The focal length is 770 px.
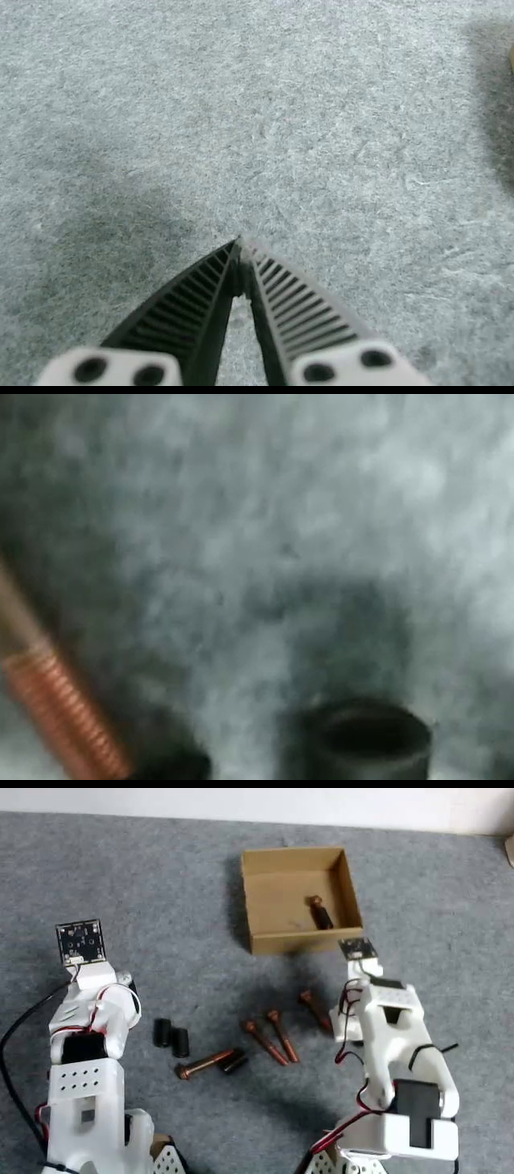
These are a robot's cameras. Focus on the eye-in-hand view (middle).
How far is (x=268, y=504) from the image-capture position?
11.0cm

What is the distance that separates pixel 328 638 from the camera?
0.117m

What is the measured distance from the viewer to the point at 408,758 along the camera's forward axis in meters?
0.107

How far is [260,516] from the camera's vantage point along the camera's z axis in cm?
11.0

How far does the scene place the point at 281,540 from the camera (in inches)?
4.40

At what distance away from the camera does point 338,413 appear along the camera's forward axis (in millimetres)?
105

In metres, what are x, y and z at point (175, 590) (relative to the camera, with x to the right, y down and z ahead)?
(-0.012, 0.001, 0.115)

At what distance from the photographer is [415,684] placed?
120 millimetres

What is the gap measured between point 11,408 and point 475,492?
2.53 inches

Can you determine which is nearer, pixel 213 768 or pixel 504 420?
pixel 504 420

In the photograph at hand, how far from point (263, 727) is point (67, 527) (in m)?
0.043

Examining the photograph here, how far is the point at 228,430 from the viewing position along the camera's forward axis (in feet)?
0.348

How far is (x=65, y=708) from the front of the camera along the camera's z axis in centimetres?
11.3

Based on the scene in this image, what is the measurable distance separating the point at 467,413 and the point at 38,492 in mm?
60

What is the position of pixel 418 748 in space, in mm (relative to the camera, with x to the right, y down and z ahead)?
(23, 23, 109)

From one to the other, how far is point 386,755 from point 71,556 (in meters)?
0.054

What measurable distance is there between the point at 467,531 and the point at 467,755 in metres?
0.038

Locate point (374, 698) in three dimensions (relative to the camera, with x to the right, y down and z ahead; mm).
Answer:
(18, 18, 121)

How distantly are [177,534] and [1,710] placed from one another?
0.040 m
